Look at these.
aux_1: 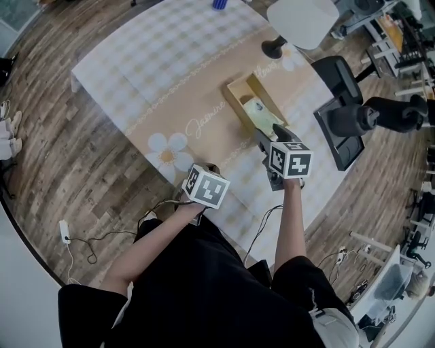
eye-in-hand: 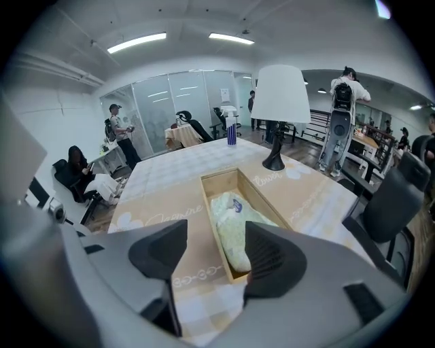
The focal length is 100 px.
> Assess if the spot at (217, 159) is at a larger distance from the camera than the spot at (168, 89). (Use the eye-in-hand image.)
no
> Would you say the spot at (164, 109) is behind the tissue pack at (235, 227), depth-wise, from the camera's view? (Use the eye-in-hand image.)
yes
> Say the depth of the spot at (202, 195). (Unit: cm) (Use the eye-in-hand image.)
32 centimetres.
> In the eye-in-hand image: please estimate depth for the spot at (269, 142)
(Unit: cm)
Estimated at 270 centimetres.
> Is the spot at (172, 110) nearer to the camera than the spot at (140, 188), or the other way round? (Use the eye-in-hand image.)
The spot at (140, 188), I think.
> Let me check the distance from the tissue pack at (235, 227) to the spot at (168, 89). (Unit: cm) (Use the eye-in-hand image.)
Roughly 377 centimetres.
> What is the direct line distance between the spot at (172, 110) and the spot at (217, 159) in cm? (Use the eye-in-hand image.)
About 325 centimetres apart.
